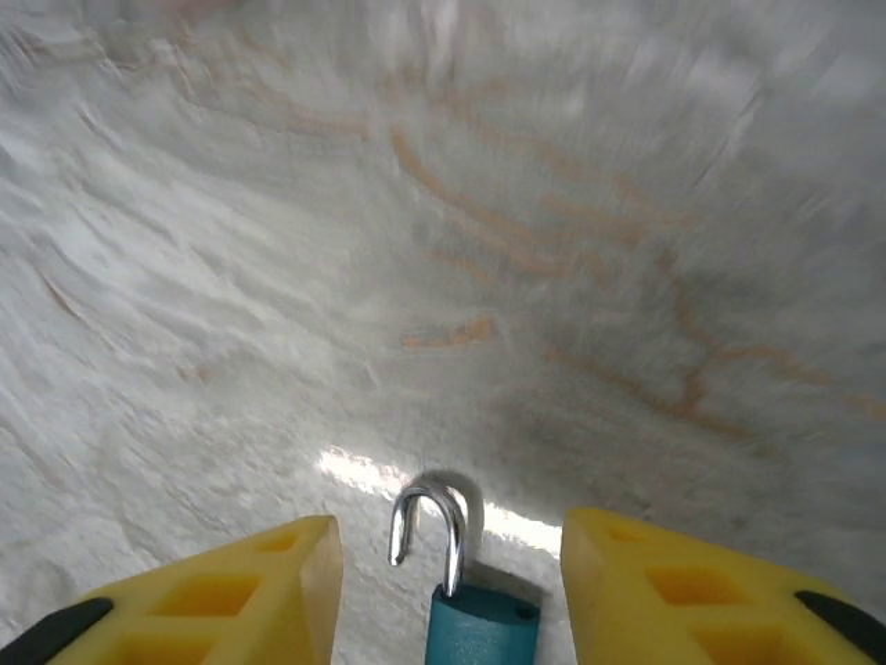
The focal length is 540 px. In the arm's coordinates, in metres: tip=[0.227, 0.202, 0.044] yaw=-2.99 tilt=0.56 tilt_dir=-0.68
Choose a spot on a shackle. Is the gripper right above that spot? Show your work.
Shackle: pixel (432, 520)
Spot straight below the gripper: (506, 482)
Offset right in the picture ≈ -0.019 m
Offset up in the picture ≈ -0.012 m
Picture right, in the arm's axes = (cos(yaw), sin(yaw)) = (cos(-2.99), sin(-2.99)) = (-0.989, -0.151)
Picture up, in the arm's axes = (-sin(yaw), cos(yaw)) = (0.151, -0.989)
Move = offset right × picture right + offset up × picture up = -0.019 × (-0.989, -0.151) + (-0.012) × (0.151, -0.989) = (0.017, 0.015) m
Target = tip + move = (0.227, 0.202) + (0.017, 0.015) = (0.244, 0.217) m
Length of the move = √(0.017² + 0.015²) = 0.023 m
Lined up (within 0.02 m)? 0.023 ≥ 0.02, so no
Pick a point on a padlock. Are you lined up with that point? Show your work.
Padlock: pixel (478, 626)
Spot straight below the gripper: (506, 482)
Offset right in the picture ≈ -0.004 m
Offset up in the picture ≈ -0.030 m
Picture right, in the arm's axes = (cos(yaw), sin(yaw)) = (cos(-2.99), sin(-2.99)) = (-0.989, -0.151)
Picture up, in the arm's axes = (-sin(yaw), cos(yaw)) = (0.151, -0.989)
Move = offset right × picture right + offset up × picture up = -0.004 × (-0.989, -0.151) + (-0.030) × (0.151, -0.989) = (-0.001, 0.030) m
Target = tip + move = (0.227, 0.202) + (-0.001, 0.030) = (0.226, 0.232) m
Length of the move = √((-0.001)² + 0.030²) = 0.030 m
Lined up (within 0.02 m)? 0.030 ≥ 0.02, so no
